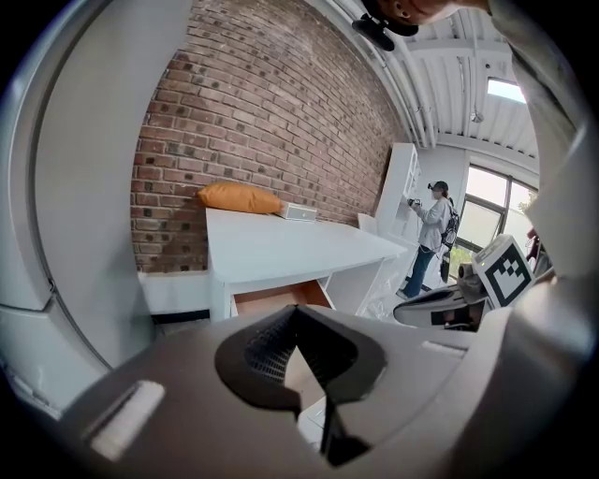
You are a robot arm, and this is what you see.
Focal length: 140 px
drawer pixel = x=276, y=299
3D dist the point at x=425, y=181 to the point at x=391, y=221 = 1.8m
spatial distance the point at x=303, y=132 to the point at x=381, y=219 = 1.4m
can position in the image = not visible
